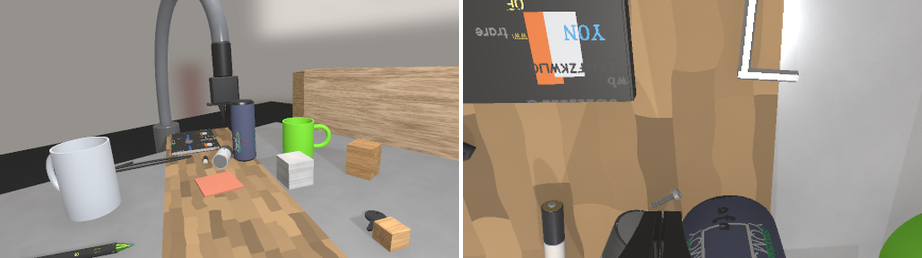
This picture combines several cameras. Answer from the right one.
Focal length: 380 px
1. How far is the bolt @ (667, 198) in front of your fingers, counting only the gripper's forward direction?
The bolt @ (667, 198) is 6.4 cm ahead.
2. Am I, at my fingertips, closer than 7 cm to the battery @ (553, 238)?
no
